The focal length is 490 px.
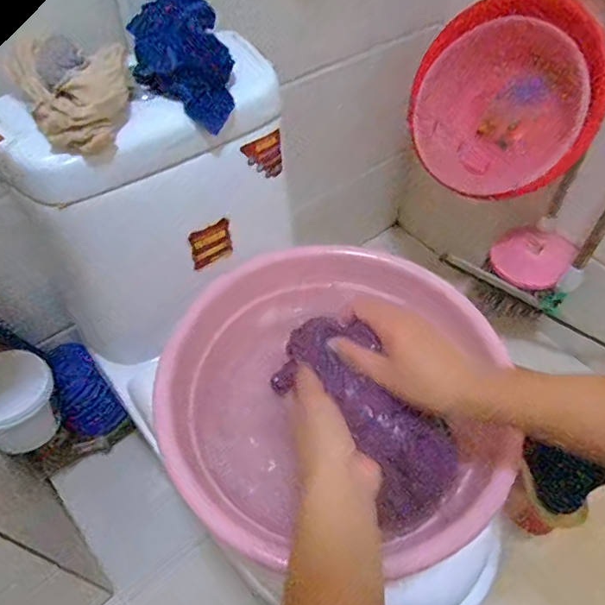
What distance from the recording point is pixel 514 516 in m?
0.94

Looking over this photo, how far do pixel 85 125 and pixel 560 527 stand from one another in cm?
101.0

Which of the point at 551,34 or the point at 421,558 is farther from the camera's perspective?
the point at 551,34

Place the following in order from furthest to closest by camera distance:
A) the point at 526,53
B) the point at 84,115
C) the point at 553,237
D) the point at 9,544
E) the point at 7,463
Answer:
the point at 553,237, the point at 526,53, the point at 7,463, the point at 9,544, the point at 84,115

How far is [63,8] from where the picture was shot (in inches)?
23.87

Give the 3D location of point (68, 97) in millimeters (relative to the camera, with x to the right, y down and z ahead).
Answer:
(-218, -191, 457)

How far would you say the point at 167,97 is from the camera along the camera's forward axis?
554mm

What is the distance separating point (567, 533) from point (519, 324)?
0.56m

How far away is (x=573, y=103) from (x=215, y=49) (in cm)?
67.8

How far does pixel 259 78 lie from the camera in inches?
24.09

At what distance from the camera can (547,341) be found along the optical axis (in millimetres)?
1298

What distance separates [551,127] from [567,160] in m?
0.07

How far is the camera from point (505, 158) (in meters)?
1.01

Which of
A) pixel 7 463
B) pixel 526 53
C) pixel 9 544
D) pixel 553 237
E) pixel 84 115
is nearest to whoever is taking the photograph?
pixel 84 115

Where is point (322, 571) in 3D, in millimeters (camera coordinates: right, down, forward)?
(14, 191, 350)

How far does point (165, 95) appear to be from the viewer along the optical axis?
0.55m

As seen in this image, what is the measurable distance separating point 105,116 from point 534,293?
2.978 feet

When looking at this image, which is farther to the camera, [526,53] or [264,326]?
[526,53]

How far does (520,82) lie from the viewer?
90.7cm

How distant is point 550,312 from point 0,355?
3.437 ft

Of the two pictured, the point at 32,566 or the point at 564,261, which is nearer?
the point at 32,566

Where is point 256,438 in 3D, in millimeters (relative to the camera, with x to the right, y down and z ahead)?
(-53, 158, 570)

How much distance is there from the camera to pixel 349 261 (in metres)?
0.63
